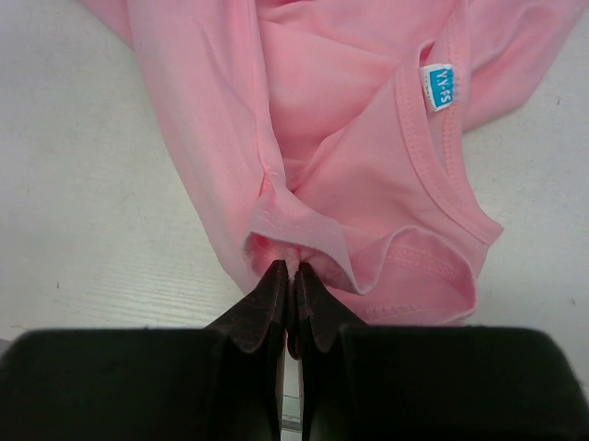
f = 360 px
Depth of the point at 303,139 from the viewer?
227 millimetres
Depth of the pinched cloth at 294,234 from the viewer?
158 millimetres
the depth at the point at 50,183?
240 millimetres
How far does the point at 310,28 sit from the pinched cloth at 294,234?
145 millimetres
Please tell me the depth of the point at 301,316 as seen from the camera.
89 millimetres
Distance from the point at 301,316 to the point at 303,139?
157 millimetres
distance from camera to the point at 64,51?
242 millimetres
